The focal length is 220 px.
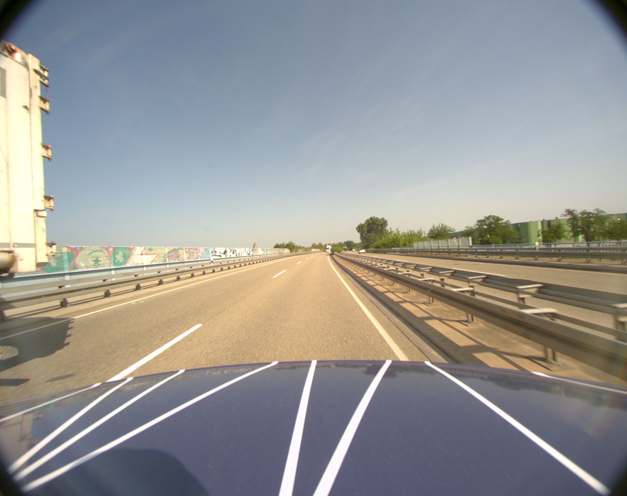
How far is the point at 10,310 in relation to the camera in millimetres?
5283

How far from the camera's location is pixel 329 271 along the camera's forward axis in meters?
15.5

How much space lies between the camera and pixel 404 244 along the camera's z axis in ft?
152

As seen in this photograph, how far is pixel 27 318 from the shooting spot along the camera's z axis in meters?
6.29

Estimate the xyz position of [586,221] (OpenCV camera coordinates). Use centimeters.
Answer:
(9160, -981, 7426)

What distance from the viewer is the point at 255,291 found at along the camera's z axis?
29.1 ft

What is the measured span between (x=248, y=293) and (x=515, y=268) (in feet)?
50.8

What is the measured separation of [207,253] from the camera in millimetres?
20529

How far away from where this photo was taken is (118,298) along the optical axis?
8426mm

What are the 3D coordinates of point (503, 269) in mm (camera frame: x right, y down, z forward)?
(11310, 1132, 13180)

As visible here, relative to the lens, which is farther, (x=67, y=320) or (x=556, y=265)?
(x=556, y=265)

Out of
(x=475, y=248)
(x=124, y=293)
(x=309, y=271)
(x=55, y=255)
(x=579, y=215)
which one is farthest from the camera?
(x=579, y=215)

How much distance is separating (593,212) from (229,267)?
4740 inches

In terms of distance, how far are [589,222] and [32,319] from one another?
121115 millimetres

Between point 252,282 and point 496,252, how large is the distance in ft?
58.7

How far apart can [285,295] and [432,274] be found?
17.5 feet

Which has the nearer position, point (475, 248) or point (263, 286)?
point (263, 286)

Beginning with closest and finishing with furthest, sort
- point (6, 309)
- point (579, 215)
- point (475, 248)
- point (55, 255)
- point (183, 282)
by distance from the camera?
point (55, 255)
point (6, 309)
point (183, 282)
point (475, 248)
point (579, 215)

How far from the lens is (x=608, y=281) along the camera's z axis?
8.35 m

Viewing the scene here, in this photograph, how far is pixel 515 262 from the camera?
14.7 meters

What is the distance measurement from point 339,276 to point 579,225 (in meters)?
112

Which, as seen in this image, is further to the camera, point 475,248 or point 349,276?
point 475,248

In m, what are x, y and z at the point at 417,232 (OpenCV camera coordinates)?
(29.17, -5.05, 62.62)
